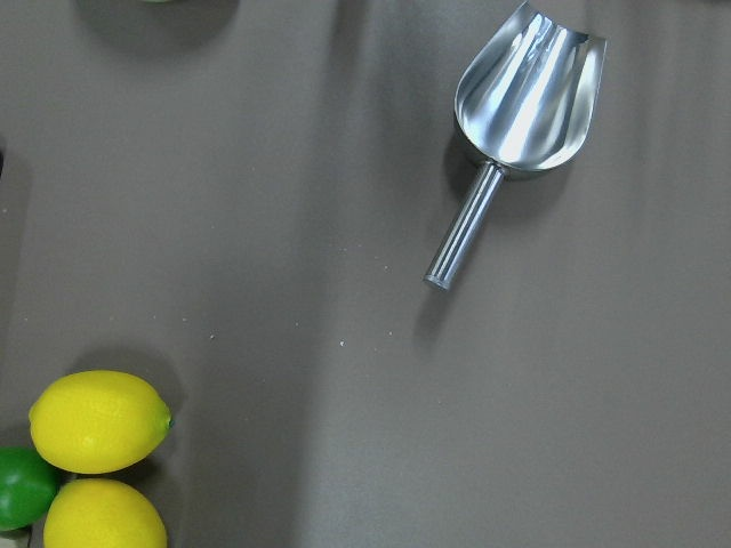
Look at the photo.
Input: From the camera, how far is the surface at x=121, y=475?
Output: 38.9 centimetres
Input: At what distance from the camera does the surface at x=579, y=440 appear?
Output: 39.1 centimetres
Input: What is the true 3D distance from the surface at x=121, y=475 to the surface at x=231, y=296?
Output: 15.4 centimetres
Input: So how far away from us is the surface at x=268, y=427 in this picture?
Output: 39.2 centimetres
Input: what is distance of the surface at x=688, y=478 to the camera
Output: 38.8 centimetres
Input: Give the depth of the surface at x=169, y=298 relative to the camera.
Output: 40.1 centimetres
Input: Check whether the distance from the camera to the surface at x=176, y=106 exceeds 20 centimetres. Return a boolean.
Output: true
